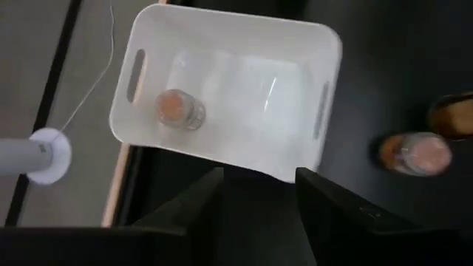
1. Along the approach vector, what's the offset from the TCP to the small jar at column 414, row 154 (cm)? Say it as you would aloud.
Nine centimetres.
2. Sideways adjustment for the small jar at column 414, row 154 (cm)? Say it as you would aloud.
Right: fourteen centimetres.
